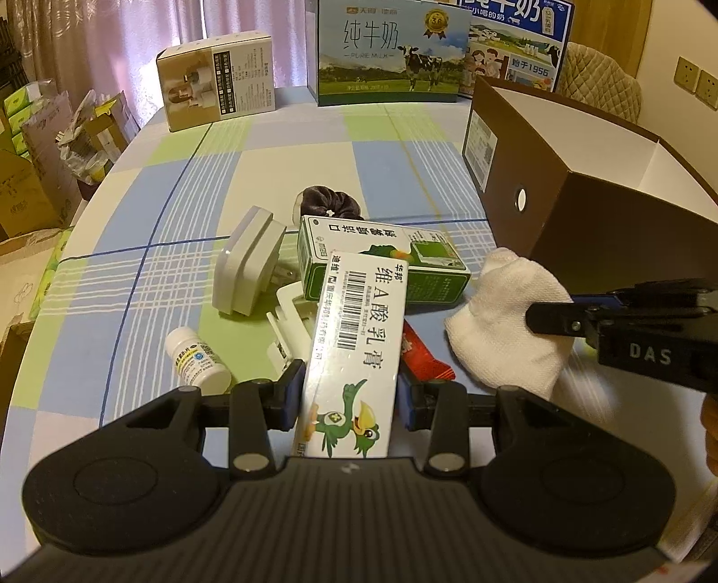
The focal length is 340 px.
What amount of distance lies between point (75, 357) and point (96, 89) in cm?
158.1

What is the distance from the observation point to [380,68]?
478 millimetres

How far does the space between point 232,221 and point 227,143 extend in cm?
18.3

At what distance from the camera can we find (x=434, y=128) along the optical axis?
467 millimetres

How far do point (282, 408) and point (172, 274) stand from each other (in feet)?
0.705

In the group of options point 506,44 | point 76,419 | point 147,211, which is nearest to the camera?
point 76,419

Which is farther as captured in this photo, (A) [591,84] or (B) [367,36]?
(A) [591,84]

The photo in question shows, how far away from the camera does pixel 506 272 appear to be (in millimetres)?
195

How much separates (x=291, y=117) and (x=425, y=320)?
399mm

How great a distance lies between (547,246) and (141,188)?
441 mm

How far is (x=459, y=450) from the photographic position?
0.209 feet

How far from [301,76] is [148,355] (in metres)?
1.446

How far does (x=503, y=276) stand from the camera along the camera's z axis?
0.196 m

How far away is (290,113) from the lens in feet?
1.593

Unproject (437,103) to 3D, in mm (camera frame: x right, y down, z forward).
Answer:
(164, -341, 548)

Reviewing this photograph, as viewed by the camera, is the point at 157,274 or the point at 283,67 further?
the point at 283,67

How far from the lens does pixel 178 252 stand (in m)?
0.280

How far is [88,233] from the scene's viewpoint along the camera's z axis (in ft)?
0.973

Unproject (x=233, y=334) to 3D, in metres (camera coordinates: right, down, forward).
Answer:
(-0.083, 0.035, 0.228)

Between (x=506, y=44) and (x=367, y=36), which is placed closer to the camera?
(x=367, y=36)

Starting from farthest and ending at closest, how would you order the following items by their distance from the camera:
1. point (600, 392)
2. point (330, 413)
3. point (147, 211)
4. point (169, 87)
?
point (169, 87), point (147, 211), point (600, 392), point (330, 413)

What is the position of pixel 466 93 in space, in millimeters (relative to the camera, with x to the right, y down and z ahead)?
(240, -398, 580)

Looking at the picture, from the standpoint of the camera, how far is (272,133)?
434mm
